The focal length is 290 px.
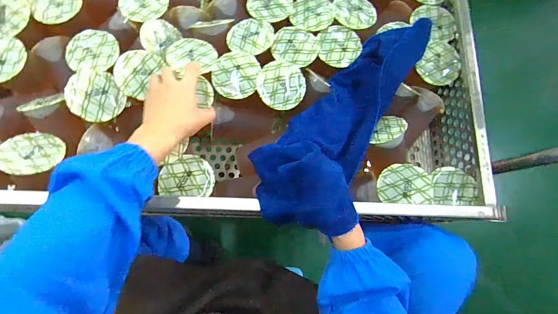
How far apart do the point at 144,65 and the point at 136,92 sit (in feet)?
0.166

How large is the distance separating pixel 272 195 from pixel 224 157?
0.208 m

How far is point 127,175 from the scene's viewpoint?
0.341 m

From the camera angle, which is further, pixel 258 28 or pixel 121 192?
pixel 258 28

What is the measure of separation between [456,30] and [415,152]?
0.258 m

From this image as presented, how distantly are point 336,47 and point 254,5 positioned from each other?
184 millimetres

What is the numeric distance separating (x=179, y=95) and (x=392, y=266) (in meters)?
0.396

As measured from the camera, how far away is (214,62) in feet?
1.765

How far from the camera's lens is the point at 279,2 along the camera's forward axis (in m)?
0.584

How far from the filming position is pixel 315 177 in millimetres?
430

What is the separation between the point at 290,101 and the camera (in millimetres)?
537

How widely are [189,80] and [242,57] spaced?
0.423 feet

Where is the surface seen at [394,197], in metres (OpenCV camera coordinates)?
(0.195, 0.069, 0.494)

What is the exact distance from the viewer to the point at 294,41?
22.18 inches

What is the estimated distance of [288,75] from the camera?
0.538 meters

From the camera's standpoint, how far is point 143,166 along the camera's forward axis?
357 mm

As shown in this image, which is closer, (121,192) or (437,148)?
(121,192)

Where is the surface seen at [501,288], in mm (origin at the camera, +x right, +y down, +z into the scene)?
(558, 330, 730)

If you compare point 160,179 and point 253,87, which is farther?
point 253,87

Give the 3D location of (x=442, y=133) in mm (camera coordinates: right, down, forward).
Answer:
(347, -51, 617)

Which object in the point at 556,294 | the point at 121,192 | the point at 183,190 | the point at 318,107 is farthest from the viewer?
the point at 556,294

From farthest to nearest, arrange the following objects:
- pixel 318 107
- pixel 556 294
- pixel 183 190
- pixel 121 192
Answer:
1. pixel 556 294
2. pixel 318 107
3. pixel 183 190
4. pixel 121 192

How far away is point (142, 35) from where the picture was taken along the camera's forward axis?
1.766 feet
